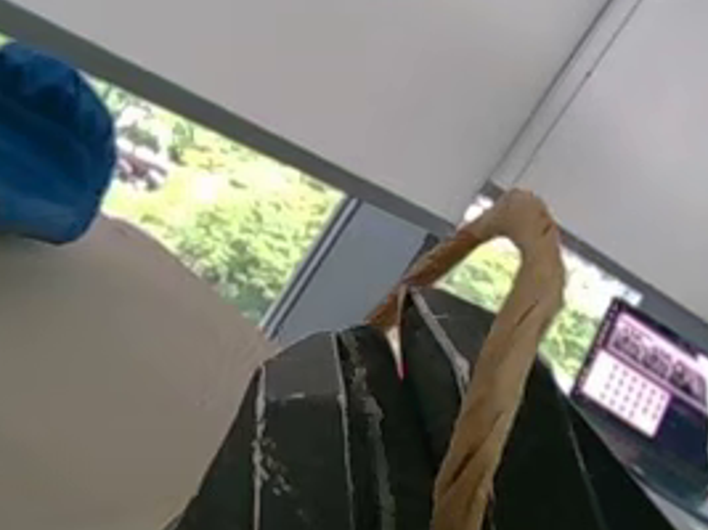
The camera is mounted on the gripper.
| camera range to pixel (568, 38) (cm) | 141 |
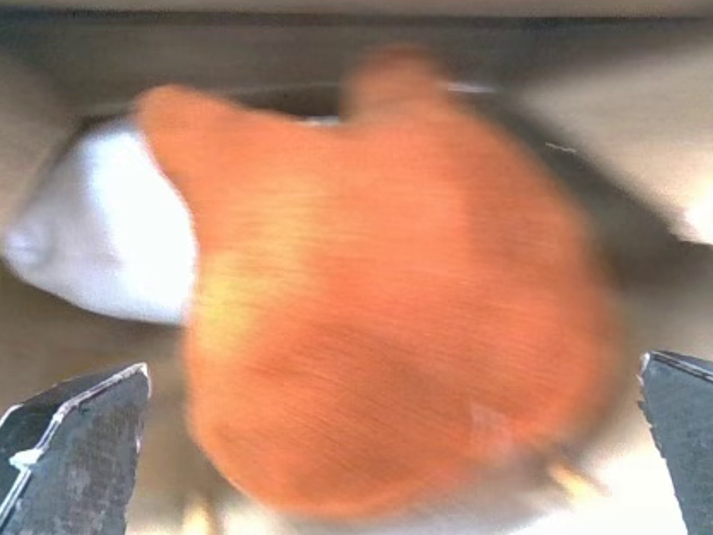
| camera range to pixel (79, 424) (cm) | 8 |
